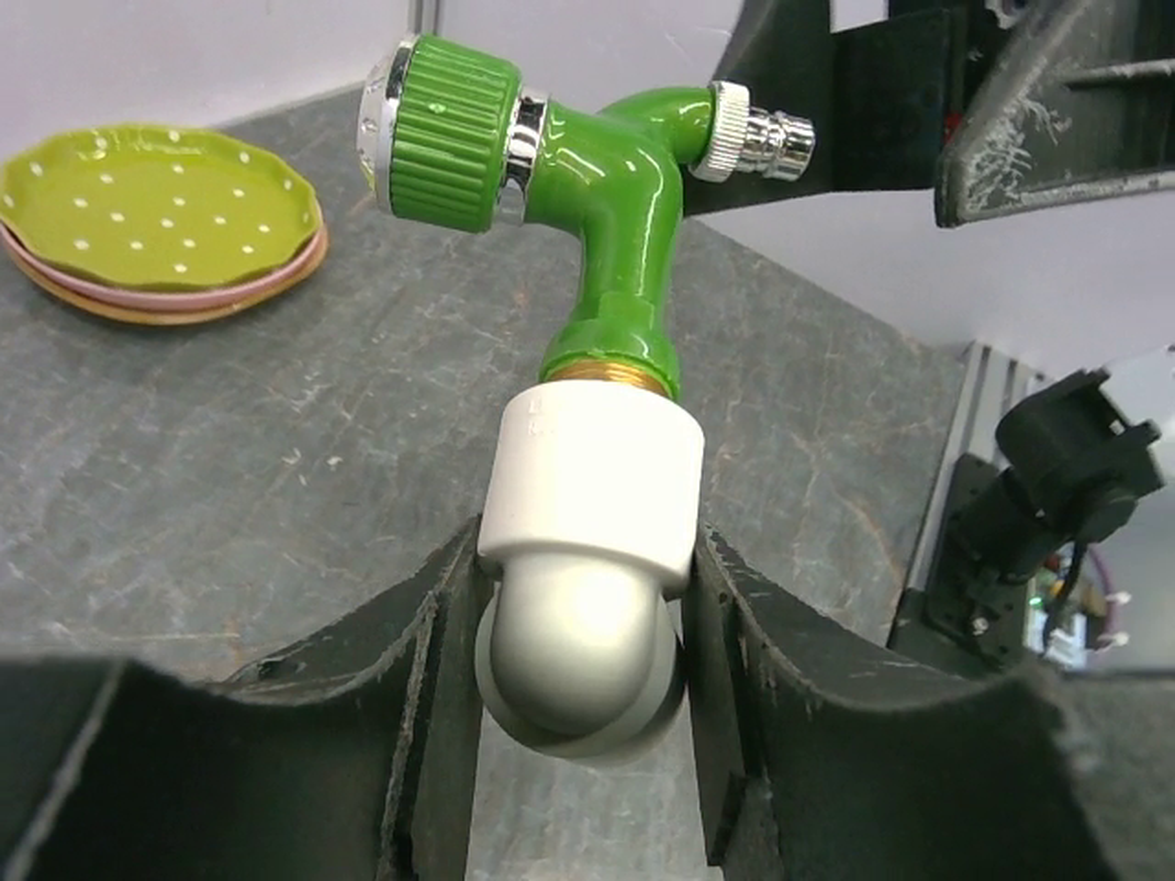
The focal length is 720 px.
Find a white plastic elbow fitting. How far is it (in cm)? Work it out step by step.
Location: (590, 522)
Endpoints: (570, 757), (600, 381)
Size in pixels = sqrt((600 - 570)**2 + (757 - 381)**2) = 377 px
Actual size ~ 6.0 cm
Distance = focal length * actual size / size in pixels = 720 * 6.0 / 377 = 11.5 cm
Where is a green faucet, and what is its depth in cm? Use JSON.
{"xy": [467, 147], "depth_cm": 14.4}
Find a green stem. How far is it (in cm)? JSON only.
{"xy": [606, 184], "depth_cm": 15.2}
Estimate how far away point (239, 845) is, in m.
0.046
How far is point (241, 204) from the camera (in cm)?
53.6
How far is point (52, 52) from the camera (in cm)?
53.9
